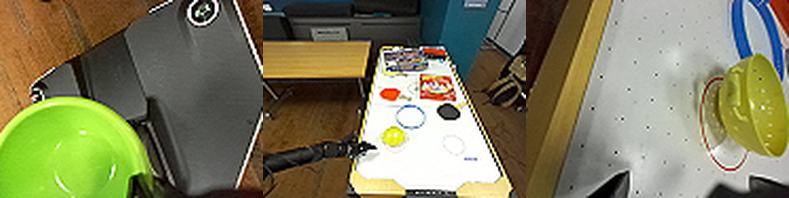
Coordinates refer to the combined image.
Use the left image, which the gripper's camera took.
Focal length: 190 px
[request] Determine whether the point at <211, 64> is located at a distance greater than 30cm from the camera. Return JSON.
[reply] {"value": true}
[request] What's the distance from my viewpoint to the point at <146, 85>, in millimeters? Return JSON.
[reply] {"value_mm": 452}
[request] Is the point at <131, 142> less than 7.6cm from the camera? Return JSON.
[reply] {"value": false}
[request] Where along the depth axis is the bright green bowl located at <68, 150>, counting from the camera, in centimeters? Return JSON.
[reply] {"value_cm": 15.7}
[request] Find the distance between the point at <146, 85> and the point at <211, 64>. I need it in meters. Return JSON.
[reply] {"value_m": 0.143}
